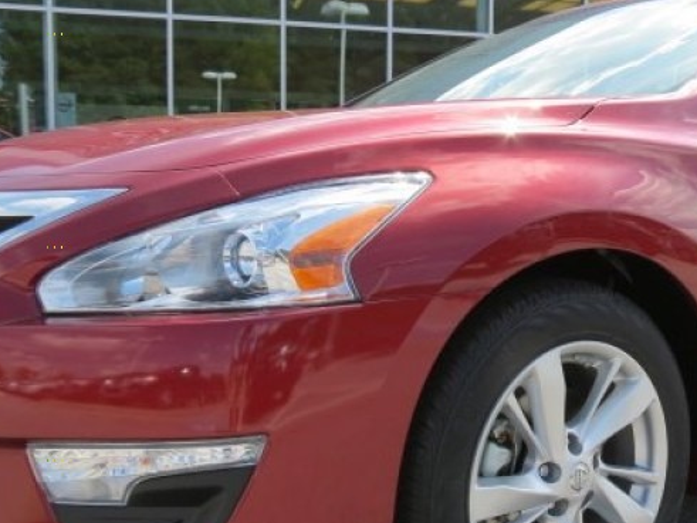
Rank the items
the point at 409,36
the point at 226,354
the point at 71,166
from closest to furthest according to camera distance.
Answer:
the point at 226,354, the point at 71,166, the point at 409,36

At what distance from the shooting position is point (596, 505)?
2125mm

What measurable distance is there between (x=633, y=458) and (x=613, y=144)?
0.65m

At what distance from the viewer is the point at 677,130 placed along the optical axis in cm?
228

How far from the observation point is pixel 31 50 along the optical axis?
14.0 m

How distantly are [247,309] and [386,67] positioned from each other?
527 inches

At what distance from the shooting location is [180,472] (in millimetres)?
1762

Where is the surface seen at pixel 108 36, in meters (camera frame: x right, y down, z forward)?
(-2.97, -2.81, 14.21)

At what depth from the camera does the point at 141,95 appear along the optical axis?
14228mm

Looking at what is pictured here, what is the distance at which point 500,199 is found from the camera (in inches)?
77.0

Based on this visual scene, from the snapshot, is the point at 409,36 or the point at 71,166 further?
the point at 409,36

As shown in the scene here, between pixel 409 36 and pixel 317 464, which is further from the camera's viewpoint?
pixel 409 36

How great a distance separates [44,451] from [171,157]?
1.81ft

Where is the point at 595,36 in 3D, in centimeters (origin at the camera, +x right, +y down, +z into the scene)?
(65, -60, 284)

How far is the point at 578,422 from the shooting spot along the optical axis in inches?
82.9

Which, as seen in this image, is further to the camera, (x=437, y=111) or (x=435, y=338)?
(x=437, y=111)

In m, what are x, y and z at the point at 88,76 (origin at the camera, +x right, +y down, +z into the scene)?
(-3.20, -2.30, 14.14)

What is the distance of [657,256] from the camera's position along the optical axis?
2.14 meters

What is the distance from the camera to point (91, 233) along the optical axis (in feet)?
6.03

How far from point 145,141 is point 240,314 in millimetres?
588

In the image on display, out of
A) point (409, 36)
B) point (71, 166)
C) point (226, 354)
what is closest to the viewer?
point (226, 354)

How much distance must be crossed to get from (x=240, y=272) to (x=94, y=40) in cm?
1303

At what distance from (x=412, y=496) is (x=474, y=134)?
680mm
